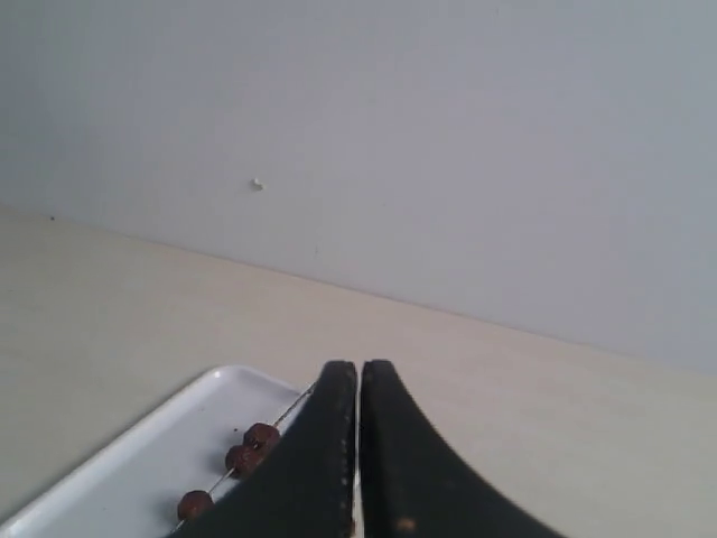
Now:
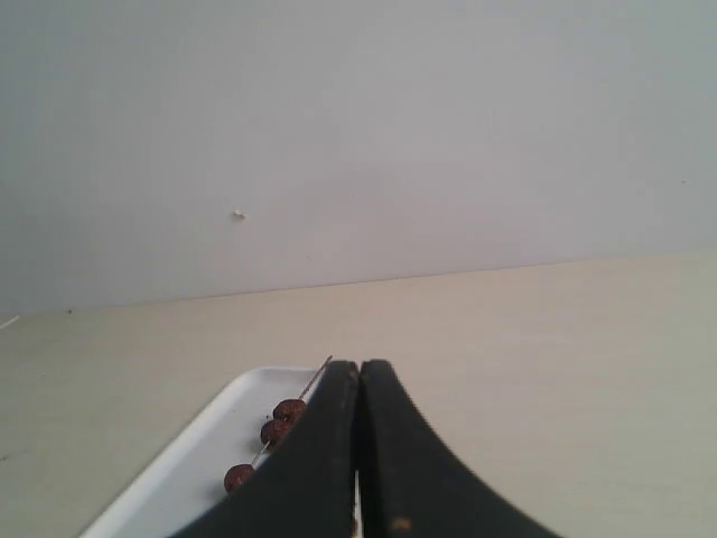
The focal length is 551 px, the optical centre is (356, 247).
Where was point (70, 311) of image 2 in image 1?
[52, 220]
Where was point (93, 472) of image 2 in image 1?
[41, 437]
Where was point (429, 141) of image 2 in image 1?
[480, 180]
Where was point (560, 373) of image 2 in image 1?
[549, 480]
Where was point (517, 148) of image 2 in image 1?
[568, 218]
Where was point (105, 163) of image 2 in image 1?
[131, 86]
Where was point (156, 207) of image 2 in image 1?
[171, 149]
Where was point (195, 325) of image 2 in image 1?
[180, 285]
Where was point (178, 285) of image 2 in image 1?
[173, 232]
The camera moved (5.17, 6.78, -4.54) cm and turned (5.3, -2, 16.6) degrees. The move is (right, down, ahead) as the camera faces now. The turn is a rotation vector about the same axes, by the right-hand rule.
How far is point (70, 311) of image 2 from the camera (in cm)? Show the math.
Match in image 1: (52, 220)
Lens distortion: small
Corrected for the turn = (52, 220) rotated by (-5.3, 2, -16.6) degrees = (87, 355)
Disparity in y = 355 - 311 = 44 px
Pixels from centre = 355 - 247 = 108 px
Depth = (focal length * move down - pixels from centre * move ahead) / disparity = (551 * 6.78 - 108 * (-4.54)) / 44 = (3735.78 - (-490.32)) / 44 = 4226.1 / 44 = 96.0 cm
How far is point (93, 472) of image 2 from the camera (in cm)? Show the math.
Match in image 1: (41, 437)
Lens distortion: small
Corrected for the turn = (41, 437) rotated by (-5.3, 2, -16.6) degrees = (129, 575)
Disparity in y = 575 - 472 = 103 px
Pixels from centre = 575 - 247 = 328 px
Depth = (focal length * move down - pixels from centre * move ahead) / disparity = (551 * 6.78 - 328 * (-4.54)) / 103 = (3735.78 - (-1489.12)) / 103 = 5224.9 / 103 = 50.7 cm
